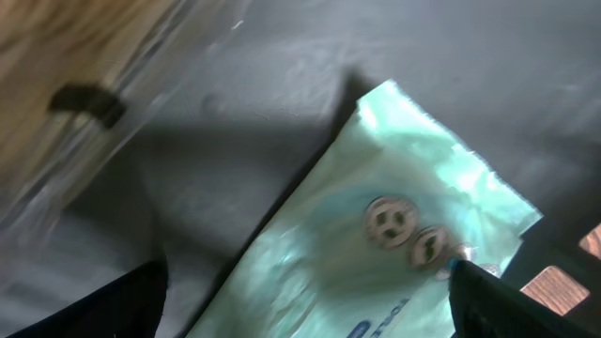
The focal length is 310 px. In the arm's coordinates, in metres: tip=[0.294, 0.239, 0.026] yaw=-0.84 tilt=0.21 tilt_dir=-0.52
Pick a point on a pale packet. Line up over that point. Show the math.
Pale packet: pixel (376, 244)
Going straight down, the gripper lands at: (298, 277)
Gap right in the picture ≈ 0.022 m
Gap up in the picture ≈ 0.014 m
Picture right, in the arm's axes = (cos(yaw), sin(yaw)) = (cos(-0.84), sin(-0.84)) = (0.667, -0.745)
Picture up, in the arm's axes = (-sin(yaw), cos(yaw)) = (0.745, 0.667)
Move = gap right × picture right + gap up × picture up = 0.022 × (0.667, -0.745) + 0.014 × (0.745, 0.667) = (0.025, -0.007) m
New position = tip + move = (0.294, 0.239) + (0.025, -0.007) = (0.319, 0.232) m
Length of the move = √(0.025² + (-0.007)²) = 0.026 m
Lined up before moving (within 0.02 m)? 0.026 ≥ 0.02, so no
